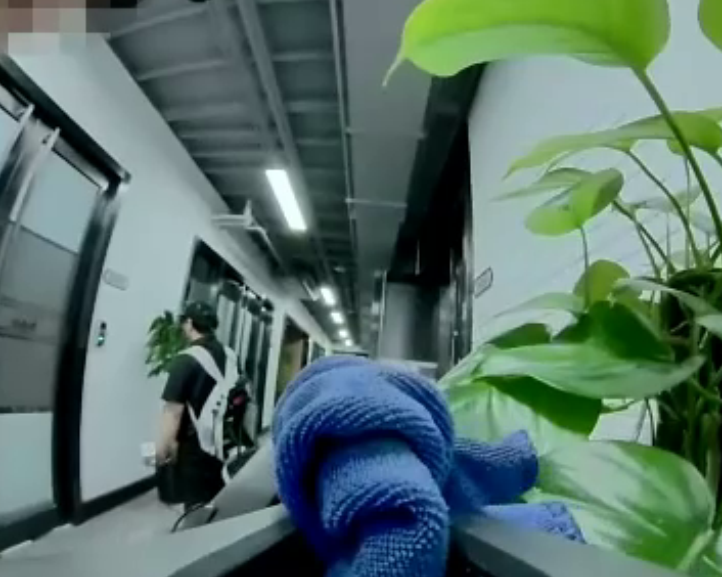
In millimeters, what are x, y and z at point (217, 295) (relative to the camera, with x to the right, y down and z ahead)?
(-2046, 58, 4233)

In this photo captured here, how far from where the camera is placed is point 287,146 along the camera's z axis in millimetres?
3086

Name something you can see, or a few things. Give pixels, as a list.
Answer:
- cloth (375, 490)
- backpack (215, 408)

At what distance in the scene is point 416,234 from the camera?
14.680 feet

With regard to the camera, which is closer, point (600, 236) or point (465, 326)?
point (600, 236)

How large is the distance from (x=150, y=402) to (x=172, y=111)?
2.990 metres

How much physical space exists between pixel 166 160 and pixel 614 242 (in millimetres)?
3746

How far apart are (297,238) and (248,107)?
8.266 feet

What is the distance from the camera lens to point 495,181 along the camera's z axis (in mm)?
1738

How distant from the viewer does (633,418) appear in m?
0.562

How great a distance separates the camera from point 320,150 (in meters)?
3.225

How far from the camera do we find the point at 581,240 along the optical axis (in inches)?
35.31

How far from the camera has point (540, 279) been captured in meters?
1.146

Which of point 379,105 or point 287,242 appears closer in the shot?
point 379,105

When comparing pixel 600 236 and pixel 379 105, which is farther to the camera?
pixel 379 105

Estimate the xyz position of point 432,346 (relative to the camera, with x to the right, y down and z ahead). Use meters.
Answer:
(0.919, 0.731, 3.833)

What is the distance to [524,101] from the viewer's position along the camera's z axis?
137.2 centimetres

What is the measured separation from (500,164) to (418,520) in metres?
1.961
